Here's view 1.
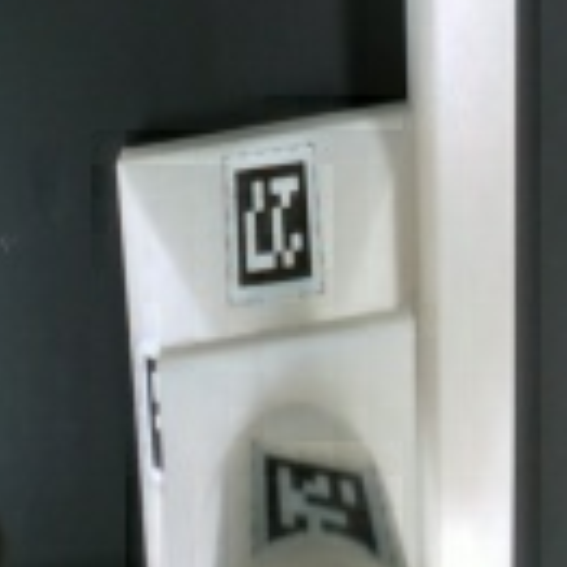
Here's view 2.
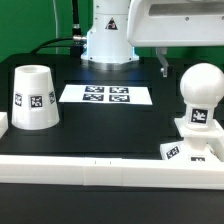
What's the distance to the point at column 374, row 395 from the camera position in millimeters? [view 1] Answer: 148 millimetres
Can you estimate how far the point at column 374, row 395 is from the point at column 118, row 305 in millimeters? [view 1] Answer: 91 millimetres
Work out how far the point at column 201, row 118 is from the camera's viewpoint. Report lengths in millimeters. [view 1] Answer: 199 millimetres
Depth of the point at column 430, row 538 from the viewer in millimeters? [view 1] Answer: 202 millimetres
